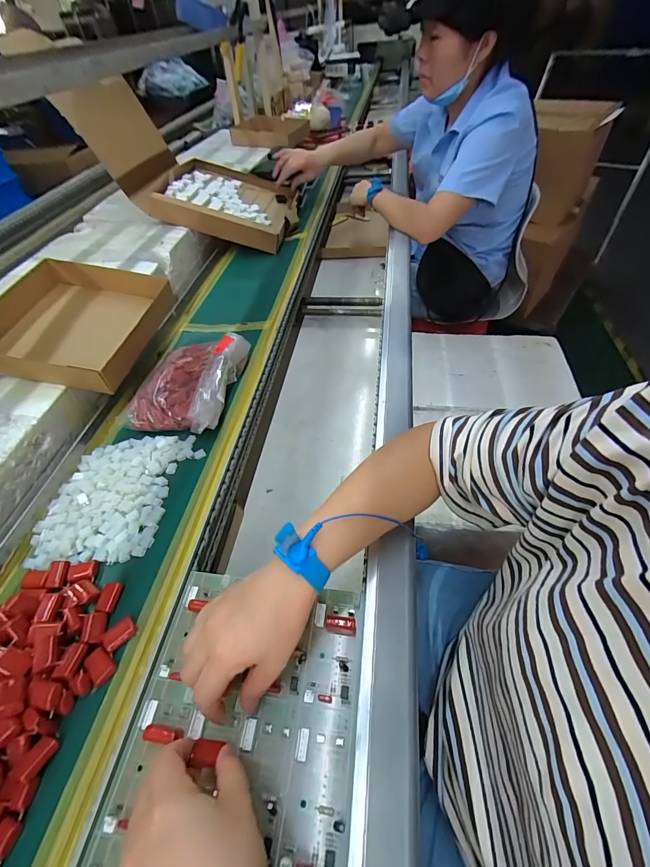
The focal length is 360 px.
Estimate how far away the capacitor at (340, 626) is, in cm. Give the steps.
Edges: (324, 623), (356, 626)
Physical size ≈ 2.9 cm
Size in the image = sqrt((356 - 324)^2 + (626 - 623)^2) = 32 px
Distance from the camera = focal length * physical size / size in the image = 360 * 2.9 / 32 = 32.6 cm
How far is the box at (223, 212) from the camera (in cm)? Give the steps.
Edges: (154, 183), (297, 226)
Physical size ≈ 36.9 cm
Size in the image = sqrt((297 - 154)^2 + (226 - 183)^2) = 149 px
Distance from the camera = focal length * physical size / size in the image = 360 * 36.9 / 149 = 89.2 cm
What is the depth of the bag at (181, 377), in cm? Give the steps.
Edges: (128, 425), (249, 343)
Physical size ≈ 21.4 cm
Size in the image = sqrt((249 - 128)^2 + (425 - 343)^2) = 146 px
Distance from the camera = focal length * physical size / size in the image = 360 * 21.4 / 146 = 52.8 cm
